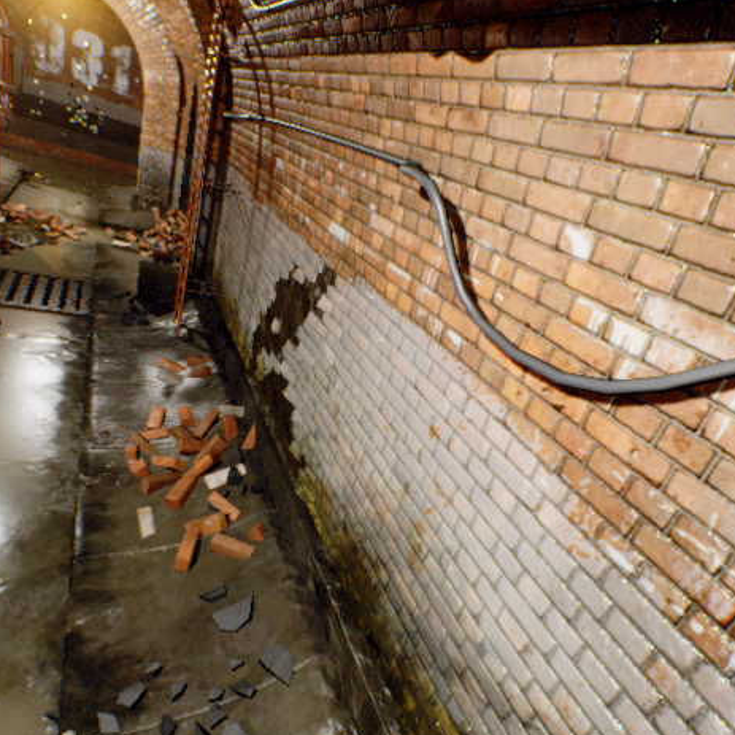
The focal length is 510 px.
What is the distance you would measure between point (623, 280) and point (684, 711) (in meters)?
1.18

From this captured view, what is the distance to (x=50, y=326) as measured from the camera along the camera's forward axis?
21.1ft

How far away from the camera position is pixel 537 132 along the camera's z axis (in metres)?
1.81

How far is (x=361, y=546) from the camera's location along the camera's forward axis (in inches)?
112

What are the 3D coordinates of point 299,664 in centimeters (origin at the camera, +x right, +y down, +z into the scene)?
(-39, 170, 275)

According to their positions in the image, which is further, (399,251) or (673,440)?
(399,251)

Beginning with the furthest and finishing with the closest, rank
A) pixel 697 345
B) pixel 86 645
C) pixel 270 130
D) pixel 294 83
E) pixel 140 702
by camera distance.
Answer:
pixel 270 130
pixel 294 83
pixel 86 645
pixel 140 702
pixel 697 345

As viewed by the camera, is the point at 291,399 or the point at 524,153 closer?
the point at 524,153

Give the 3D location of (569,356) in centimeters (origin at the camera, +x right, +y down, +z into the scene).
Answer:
(66, -3, 168)

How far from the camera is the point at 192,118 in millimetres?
12142

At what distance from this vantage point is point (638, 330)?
4.80 feet

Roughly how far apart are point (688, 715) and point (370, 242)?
2542 millimetres

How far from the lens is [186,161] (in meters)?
12.5

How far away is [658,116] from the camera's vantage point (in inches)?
55.2

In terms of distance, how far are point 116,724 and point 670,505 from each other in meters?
2.76

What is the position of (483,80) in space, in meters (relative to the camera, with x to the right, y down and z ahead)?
(0.44, -1.08, 2.04)

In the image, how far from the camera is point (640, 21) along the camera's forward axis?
141 cm

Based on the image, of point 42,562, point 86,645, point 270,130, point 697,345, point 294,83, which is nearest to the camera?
point 697,345

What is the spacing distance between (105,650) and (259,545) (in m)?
1.10

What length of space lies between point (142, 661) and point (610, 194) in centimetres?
322

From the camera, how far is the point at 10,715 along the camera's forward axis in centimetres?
247

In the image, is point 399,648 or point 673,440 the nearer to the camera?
point 673,440

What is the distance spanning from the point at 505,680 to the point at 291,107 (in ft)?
14.1
